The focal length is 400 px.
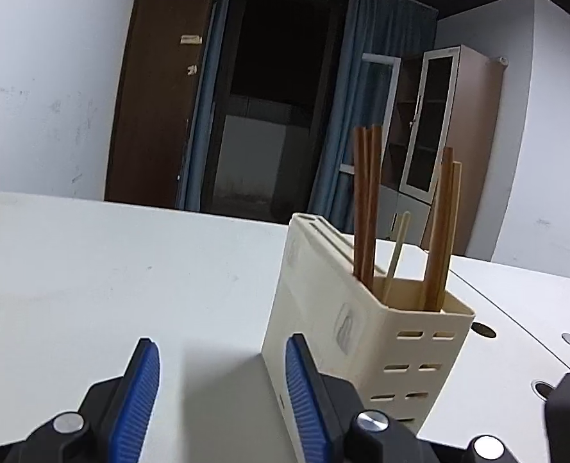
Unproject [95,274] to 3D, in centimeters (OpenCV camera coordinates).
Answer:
(-27.7, 6.2, 52.8)

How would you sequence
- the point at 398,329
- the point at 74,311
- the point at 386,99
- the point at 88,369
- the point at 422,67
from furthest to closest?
the point at 386,99 > the point at 422,67 > the point at 74,311 > the point at 88,369 > the point at 398,329

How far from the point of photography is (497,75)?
2.200 meters

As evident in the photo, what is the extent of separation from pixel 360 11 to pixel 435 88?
1.167 meters

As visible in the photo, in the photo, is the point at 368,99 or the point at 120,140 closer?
the point at 120,140

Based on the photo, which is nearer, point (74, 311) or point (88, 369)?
point (88, 369)

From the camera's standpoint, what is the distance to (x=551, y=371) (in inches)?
20.22

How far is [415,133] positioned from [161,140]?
1708 millimetres

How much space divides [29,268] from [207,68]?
2.853m

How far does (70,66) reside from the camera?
1.269 m

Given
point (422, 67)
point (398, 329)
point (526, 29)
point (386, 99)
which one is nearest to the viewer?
point (398, 329)

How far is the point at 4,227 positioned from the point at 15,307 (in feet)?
1.014

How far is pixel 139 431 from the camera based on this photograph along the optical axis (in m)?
0.083

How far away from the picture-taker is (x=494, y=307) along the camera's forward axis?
2.459ft

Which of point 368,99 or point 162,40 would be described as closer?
point 162,40

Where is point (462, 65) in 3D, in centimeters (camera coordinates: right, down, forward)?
(114.9, -104.4, 215.0)

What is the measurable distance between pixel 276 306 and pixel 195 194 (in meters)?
2.956

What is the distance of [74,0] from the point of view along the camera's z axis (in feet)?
3.678

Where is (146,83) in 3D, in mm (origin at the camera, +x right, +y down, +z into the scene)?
(-779, -881, 2085)

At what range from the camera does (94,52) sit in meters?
1.510

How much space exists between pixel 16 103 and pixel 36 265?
0.713 m

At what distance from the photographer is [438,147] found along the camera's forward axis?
2.346 metres

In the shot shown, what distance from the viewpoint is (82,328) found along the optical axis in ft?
1.316
